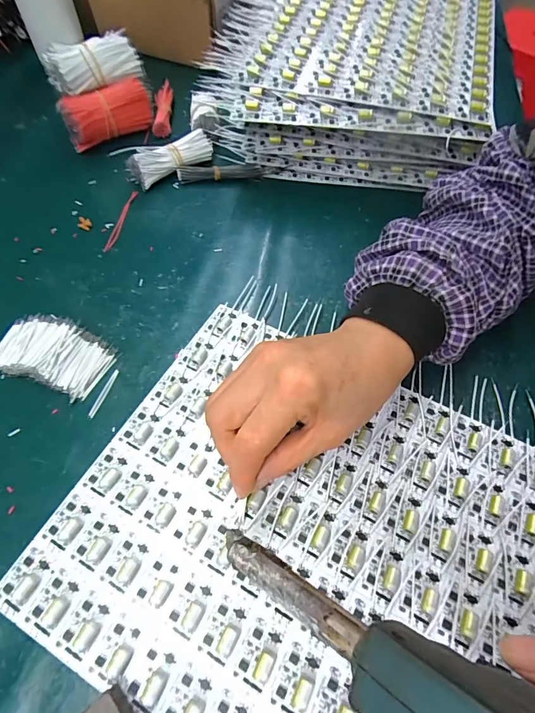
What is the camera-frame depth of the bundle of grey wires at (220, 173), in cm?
41.7
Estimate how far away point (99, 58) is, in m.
0.394
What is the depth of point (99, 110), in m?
0.417
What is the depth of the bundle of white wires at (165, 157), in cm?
40.7
